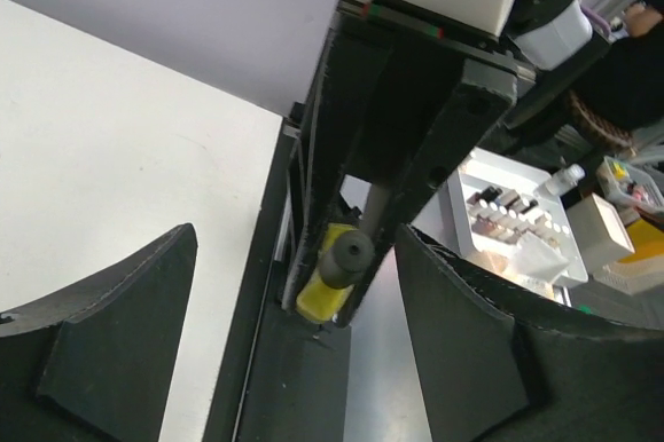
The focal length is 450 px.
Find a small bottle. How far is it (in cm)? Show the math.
Pixel: (565, 180)
Edge pixels: (545, 193), (581, 169)
Size in pixels = sqrt((581 - 545)^2 + (193 - 169)^2) = 43 px
Physical size ≈ 8.3 cm
Depth = focal length * physical size / size in pixels = 450 * 8.3 / 43 = 86.9 cm
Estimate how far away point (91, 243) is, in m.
0.555
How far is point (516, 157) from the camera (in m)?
2.179
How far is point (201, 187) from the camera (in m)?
0.668
